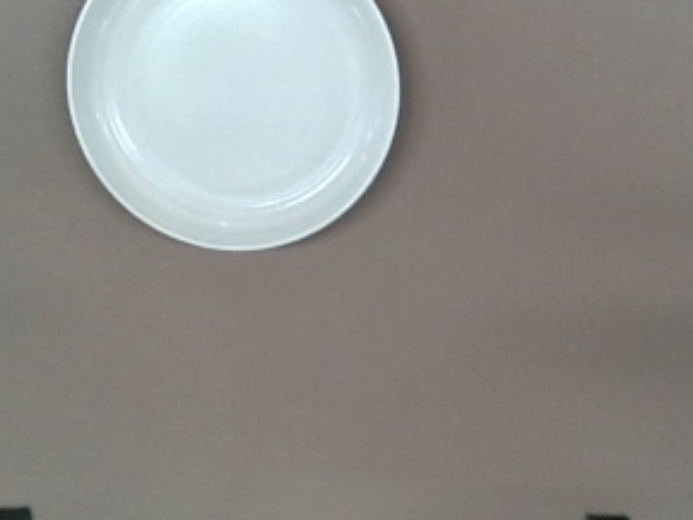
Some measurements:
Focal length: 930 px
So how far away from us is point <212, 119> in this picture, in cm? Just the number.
58

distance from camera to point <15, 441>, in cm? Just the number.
66

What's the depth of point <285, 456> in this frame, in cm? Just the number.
65

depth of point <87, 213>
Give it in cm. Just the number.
61

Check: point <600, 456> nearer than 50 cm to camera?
nope

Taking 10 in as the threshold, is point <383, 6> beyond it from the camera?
yep

